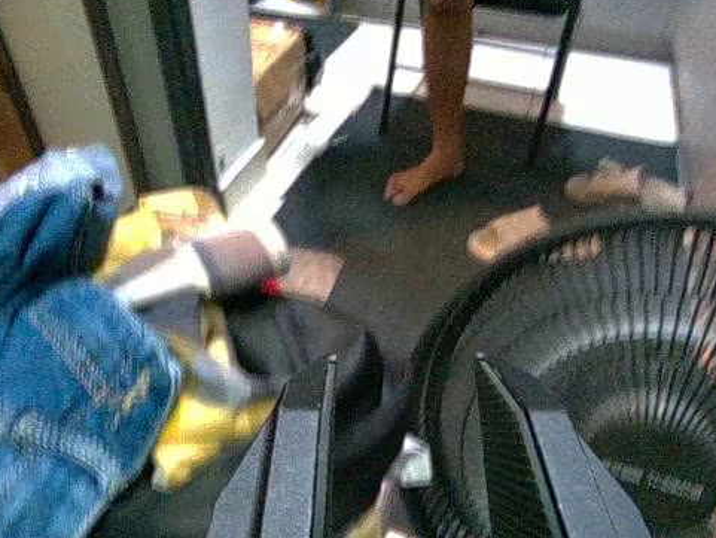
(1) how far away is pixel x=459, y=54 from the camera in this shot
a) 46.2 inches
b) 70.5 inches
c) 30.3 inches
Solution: a) 46.2 inches
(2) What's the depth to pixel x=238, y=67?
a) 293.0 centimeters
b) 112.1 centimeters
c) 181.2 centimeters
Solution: b) 112.1 centimeters
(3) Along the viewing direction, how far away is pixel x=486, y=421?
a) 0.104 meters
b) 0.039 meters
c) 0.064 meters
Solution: a) 0.104 meters
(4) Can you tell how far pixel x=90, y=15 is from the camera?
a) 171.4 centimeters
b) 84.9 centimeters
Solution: b) 84.9 centimeters
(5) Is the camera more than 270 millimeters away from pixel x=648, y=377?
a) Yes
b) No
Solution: a) Yes
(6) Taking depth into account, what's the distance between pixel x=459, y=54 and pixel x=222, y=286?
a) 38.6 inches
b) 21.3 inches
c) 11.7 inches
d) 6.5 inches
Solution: a) 38.6 inches
